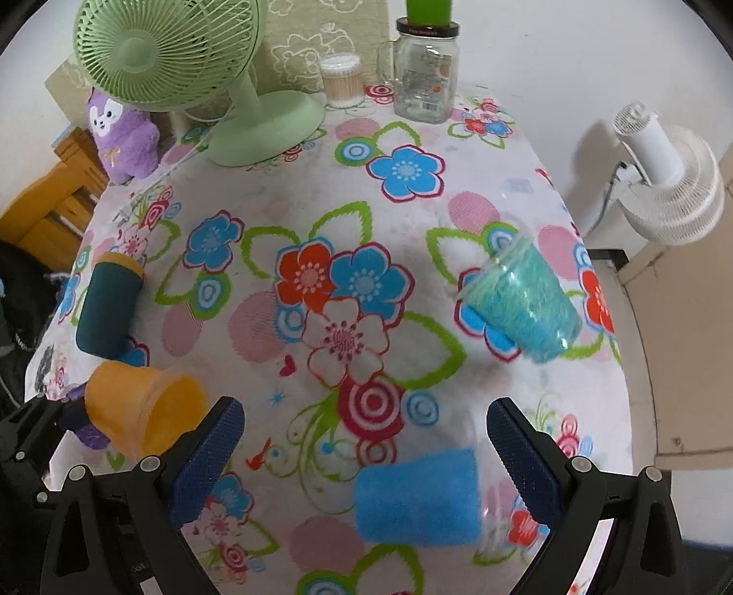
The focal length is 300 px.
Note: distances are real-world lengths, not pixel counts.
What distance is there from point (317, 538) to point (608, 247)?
141.4cm

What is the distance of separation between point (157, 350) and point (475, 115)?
0.495 metres

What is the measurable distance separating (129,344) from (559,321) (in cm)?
40.0

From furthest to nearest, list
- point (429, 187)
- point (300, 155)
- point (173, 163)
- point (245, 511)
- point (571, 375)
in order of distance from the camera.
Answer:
point (173, 163), point (300, 155), point (429, 187), point (571, 375), point (245, 511)

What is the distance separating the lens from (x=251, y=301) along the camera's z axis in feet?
0.833

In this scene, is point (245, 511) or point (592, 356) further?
point (592, 356)

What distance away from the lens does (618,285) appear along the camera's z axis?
987 mm

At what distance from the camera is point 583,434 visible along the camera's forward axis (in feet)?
0.598

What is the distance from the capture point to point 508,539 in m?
0.155

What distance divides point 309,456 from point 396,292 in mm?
149

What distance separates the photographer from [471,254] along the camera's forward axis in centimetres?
25.6

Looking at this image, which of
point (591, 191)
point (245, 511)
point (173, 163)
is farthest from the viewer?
point (591, 191)

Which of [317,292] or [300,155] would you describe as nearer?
[317,292]

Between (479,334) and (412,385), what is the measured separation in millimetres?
68

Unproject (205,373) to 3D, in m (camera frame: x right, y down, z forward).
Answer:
(-0.142, 0.065, 0.230)

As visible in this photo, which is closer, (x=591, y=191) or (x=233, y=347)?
(x=233, y=347)

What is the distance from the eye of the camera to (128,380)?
0.118 metres

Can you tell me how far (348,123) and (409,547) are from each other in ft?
1.518

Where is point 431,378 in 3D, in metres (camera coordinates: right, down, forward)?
(0.049, 0.061, 0.216)

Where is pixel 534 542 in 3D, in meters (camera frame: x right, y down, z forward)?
(0.138, 0.194, 0.150)

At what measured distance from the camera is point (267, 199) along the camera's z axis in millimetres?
304

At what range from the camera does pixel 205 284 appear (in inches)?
10.47

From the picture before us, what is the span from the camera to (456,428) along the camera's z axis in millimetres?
199
